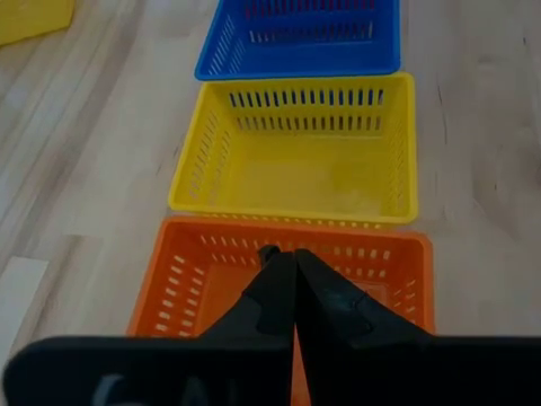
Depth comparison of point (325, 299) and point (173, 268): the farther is point (173, 268).
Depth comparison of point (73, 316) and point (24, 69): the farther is point (24, 69).
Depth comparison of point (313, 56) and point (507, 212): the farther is point (313, 56).
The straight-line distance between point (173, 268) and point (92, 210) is 138 mm.
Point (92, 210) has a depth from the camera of 321 mm.
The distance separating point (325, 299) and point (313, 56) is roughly 328 mm.
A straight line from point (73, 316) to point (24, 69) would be 351 mm long.
